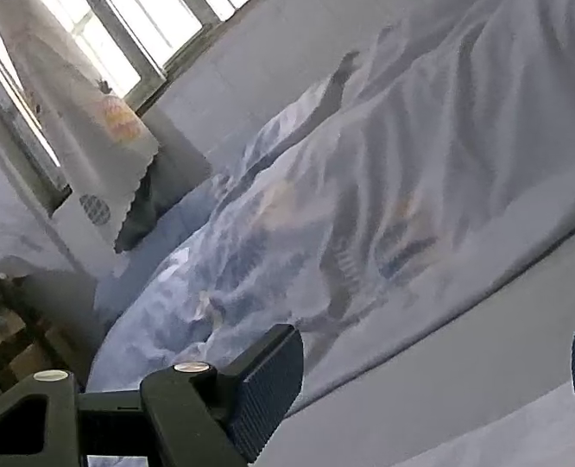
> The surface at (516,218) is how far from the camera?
about 64.6 cm
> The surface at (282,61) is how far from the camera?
about 141.1 cm
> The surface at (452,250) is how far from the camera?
about 71.6 cm
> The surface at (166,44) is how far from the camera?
about 162.8 cm
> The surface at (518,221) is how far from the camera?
about 63.5 cm
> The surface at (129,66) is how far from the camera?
about 162.0 cm
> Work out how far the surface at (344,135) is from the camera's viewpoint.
about 94.2 cm
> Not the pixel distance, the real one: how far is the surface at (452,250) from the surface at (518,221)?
about 10.0 cm
